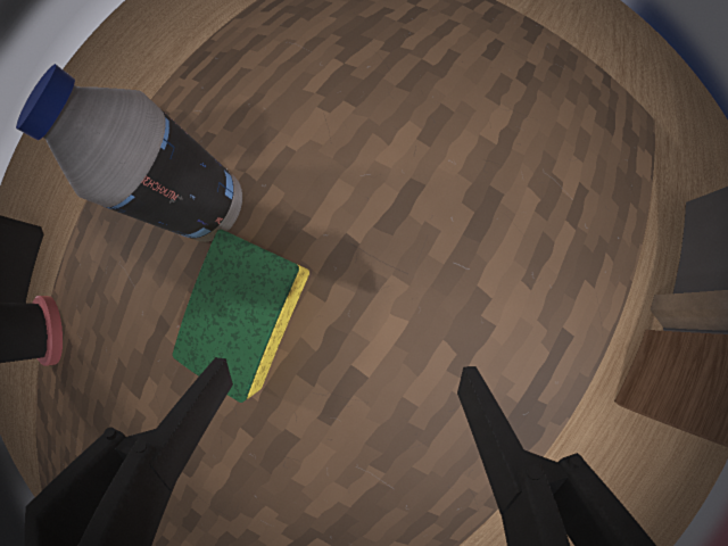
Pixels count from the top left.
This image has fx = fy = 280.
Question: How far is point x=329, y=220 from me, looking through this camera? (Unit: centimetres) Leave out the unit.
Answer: 19.4

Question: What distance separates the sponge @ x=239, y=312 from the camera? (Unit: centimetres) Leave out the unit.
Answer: 15.7

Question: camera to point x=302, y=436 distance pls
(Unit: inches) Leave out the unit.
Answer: 7.1

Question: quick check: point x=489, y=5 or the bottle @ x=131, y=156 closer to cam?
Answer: bottle @ x=131, y=156

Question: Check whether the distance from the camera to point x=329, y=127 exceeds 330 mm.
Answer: No.

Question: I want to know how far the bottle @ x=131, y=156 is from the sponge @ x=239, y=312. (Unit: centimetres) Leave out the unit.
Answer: 10.6

